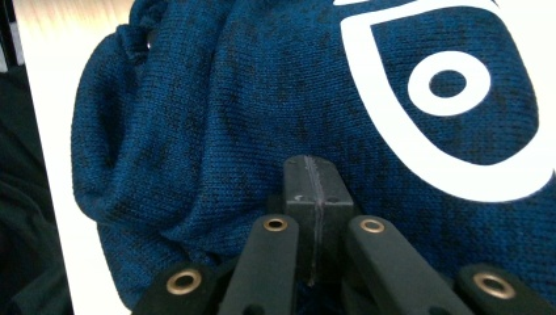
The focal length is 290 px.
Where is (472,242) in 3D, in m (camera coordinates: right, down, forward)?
(0.054, 0.024, 0.078)

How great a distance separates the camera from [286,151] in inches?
3.97

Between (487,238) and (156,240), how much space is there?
0.326 ft

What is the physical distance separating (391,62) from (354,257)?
0.08 meters

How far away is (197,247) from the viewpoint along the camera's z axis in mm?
93

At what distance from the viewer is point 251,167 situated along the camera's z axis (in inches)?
3.79

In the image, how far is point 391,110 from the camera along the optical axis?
4.26 inches

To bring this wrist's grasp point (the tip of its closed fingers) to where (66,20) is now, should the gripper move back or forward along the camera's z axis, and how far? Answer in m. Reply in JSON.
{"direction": "forward", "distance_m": 0.071}

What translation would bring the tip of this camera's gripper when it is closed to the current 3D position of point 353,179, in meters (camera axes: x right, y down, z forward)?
(0.016, 0.001, -0.019)

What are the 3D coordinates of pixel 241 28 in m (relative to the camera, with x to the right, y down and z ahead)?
(-0.016, -0.056, 0.124)

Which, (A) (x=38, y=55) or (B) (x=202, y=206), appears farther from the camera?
(A) (x=38, y=55)

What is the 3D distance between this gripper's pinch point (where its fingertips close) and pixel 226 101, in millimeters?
43

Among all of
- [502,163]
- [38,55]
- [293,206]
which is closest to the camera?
[293,206]

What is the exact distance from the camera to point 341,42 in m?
0.12

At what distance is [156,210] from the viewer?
90 mm

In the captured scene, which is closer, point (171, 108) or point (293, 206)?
point (293, 206)

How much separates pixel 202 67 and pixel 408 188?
96mm

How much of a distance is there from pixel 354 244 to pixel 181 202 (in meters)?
0.06

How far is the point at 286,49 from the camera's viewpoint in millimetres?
121

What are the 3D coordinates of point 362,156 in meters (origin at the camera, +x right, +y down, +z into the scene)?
(0.033, 0.000, 0.111)

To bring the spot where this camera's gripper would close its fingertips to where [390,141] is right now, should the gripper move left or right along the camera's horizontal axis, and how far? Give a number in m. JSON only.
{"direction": "right", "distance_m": 0.033}

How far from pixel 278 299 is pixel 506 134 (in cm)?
9.8

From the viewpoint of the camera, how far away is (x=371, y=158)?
109 millimetres

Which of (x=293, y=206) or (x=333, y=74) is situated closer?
(x=293, y=206)

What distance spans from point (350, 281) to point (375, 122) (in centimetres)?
6.1

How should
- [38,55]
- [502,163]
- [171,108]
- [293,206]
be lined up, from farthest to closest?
[38,55] > [171,108] > [502,163] > [293,206]

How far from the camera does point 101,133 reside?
11.9 centimetres
